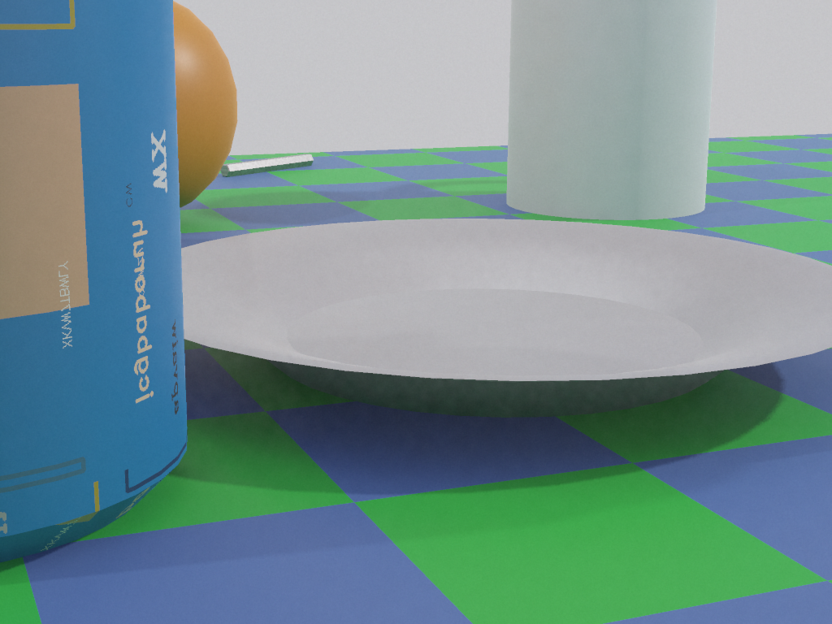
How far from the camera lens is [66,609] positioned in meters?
0.16

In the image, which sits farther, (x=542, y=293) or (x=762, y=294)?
(x=542, y=293)

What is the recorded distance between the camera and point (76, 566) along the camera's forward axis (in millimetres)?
173

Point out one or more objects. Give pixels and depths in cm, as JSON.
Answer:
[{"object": "plate", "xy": [503, 311], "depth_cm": 30.0}, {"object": "mug", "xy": [610, 107], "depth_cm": 44.6}]

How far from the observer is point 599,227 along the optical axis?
0.34 meters

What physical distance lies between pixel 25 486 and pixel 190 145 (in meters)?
0.26

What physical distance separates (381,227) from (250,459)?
14.0 cm

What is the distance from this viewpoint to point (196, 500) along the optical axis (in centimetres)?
19.6

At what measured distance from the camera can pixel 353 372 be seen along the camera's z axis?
0.23 metres

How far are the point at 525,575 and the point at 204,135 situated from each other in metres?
0.27

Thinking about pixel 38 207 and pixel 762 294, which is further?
pixel 762 294

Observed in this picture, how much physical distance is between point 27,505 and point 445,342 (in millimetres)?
120

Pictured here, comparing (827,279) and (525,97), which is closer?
(827,279)

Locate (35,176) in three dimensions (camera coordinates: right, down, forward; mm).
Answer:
(-47, -17, 161)

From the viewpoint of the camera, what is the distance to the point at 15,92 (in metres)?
0.16

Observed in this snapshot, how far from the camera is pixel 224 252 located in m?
0.31

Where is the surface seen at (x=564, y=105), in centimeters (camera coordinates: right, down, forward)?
(5.1, -7.1, 45.1)

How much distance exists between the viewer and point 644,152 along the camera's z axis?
450 mm
